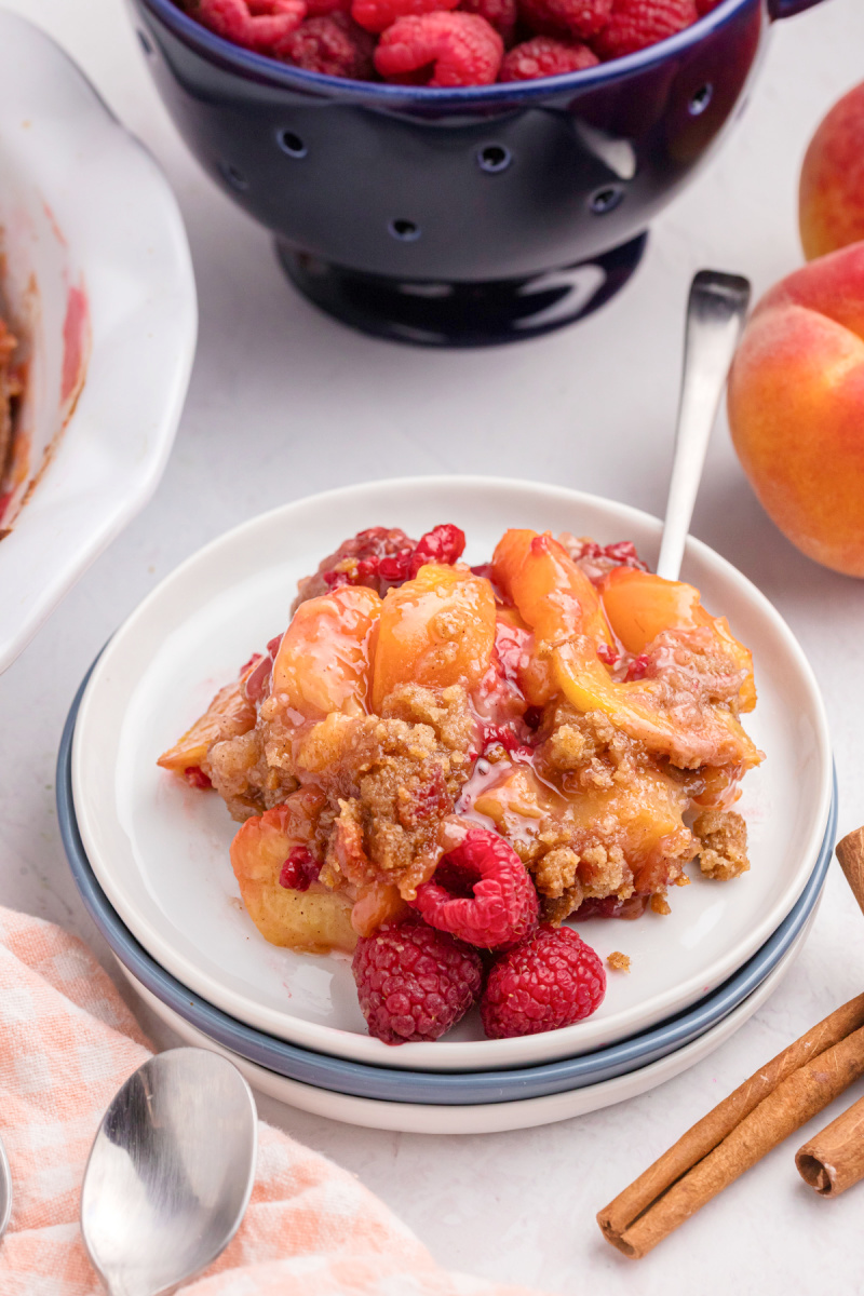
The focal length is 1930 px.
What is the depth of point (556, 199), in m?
0.47
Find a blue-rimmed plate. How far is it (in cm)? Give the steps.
Pixel: (401, 1077)
Edges: (116, 954), (738, 1006)
Apparent size = sqrt((738 - 116)**2 + (1006 - 954)**2) = 624 px
Real size ~ 11.9 cm
Distance = focal length * real size / apparent size = 1930 * 11.9 / 624 = 36.8 cm
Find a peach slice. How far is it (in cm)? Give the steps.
Pixel: (596, 815)
Edges: (476, 799), (689, 834)
Apparent size = sqrt((689 - 476)**2 + (834 - 799)**2) = 216 px
Real size ~ 4.2 cm
Distance = focal length * real size / apparent size = 1930 * 4.2 / 216 = 37.5 cm
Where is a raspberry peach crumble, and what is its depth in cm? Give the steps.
Pixel: (475, 770)
Edges: (232, 858), (751, 666)
Apparent size = sqrt((751 - 232)**2 + (858 - 666)**2) = 553 px
Real size ~ 11.0 cm
Distance = focal length * real size / apparent size = 1930 * 11.0 / 553 = 38.4 cm
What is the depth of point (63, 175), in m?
0.47
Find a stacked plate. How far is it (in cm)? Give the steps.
Pixel: (310, 997)
Edges: (64, 764), (802, 926)
Apparent size = sqrt((802 - 64)**2 + (926 - 764)**2) = 756 px
Real size ~ 15.4 cm
Distance = focal length * real size / apparent size = 1930 * 15.4 / 756 = 39.3 cm
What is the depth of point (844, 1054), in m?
0.39
